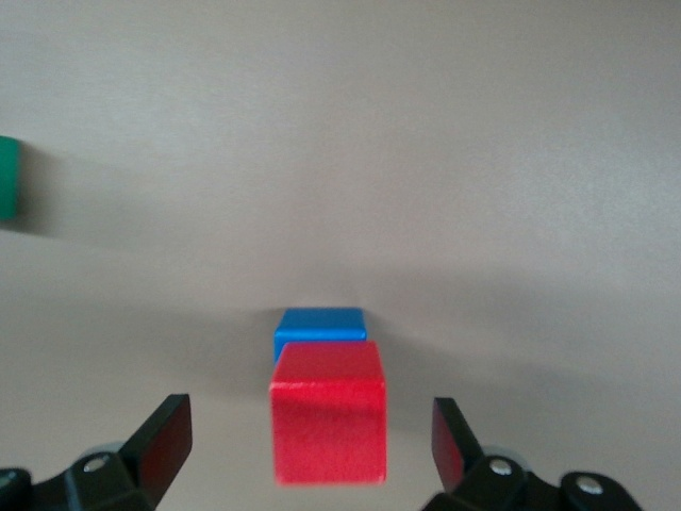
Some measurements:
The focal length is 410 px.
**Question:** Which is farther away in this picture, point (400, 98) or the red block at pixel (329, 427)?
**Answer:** The farther one is point (400, 98).

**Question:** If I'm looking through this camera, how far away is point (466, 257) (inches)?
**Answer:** Approximately 10.4 in.

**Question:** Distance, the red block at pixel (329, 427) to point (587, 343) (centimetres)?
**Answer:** Roughly 19.5 cm.

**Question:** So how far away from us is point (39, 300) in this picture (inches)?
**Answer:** Around 10.4 in.

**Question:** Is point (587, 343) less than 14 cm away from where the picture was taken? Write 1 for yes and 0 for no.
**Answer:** 0

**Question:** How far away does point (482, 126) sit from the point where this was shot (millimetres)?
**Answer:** Estimated at 253 mm.

